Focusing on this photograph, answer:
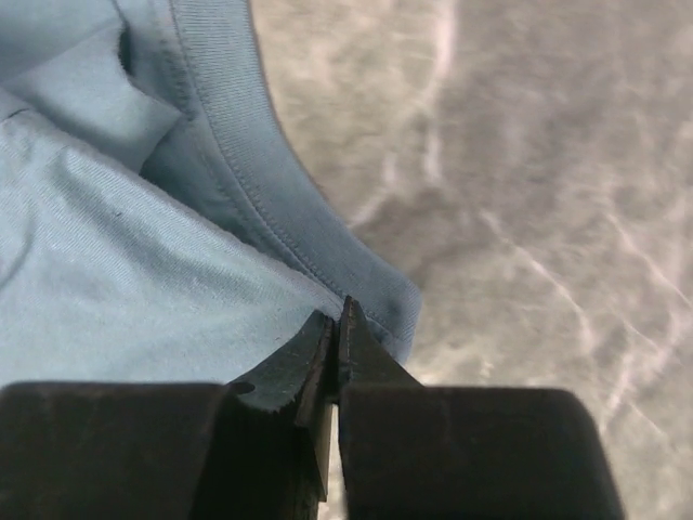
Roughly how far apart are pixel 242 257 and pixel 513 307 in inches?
4.39

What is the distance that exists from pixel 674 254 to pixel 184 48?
0.202 metres

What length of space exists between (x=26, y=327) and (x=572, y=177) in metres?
0.213

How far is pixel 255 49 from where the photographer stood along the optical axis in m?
0.139

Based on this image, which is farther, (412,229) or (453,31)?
(412,229)

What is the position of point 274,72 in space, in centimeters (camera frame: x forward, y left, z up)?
(14.1, 2.7, 6.2)

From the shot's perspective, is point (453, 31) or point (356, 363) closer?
point (356, 363)

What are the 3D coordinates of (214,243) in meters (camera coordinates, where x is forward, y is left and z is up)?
(0.144, 0.047, 0.005)

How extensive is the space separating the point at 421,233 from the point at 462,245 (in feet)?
0.057

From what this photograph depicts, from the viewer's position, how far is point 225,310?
154mm

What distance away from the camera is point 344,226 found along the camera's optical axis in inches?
6.26

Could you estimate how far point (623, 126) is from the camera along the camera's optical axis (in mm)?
156

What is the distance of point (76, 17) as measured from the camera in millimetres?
131

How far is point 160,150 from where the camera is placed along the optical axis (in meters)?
0.145

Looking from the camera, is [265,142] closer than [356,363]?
No

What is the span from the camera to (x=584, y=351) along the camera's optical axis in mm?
187

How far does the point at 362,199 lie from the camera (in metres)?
0.158

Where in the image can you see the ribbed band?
(233, 151)
